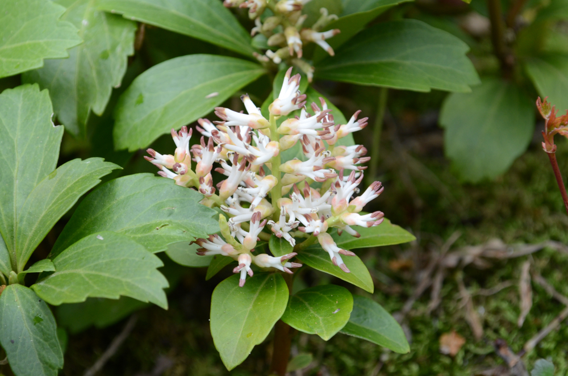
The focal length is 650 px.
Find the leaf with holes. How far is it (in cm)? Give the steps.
Position in the image: (176, 95)
Opposite edges: (114, 127), (249, 61)
Apparent span = √((249 − 114)² + (127 − 61)²) = 150 px
Actual span ≈ 3.8 cm
Depth = focal length × actual span ÷ apparent span = 650 × 3.8 ÷ 150 = 16.5 cm
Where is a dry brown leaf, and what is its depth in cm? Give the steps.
Position in the image: (525, 292)
Opposite edges: (521, 326), (526, 260)
Apparent span = √((526 − 521)² + (326 − 260)²) = 66 px
Actual span ≈ 1.9 cm
Depth = focal length × actual span ÷ apparent span = 650 × 1.9 ÷ 66 = 18.7 cm
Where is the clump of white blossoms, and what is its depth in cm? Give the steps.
Position in the image: (278, 187)
Opposite edges: (145, 157), (377, 196)
Apparent span = √((377 − 145)² + (196 − 157)²) = 235 px
Actual span ≈ 4.7 cm
Depth = focal length × actual span ÷ apparent span = 650 × 4.7 ÷ 235 = 13.0 cm
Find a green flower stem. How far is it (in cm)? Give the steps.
Position in the image: (275, 170)
Opposite edges: (271, 113), (276, 220)
Apparent span = √((276 − 271)² + (220 − 113)²) = 107 px
Actual span ≈ 2.1 cm
Depth = focal length × actual span ÷ apparent span = 650 × 2.1 ÷ 107 = 12.8 cm
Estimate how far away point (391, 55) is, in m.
0.169
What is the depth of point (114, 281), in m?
0.119
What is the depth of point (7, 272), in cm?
13.1
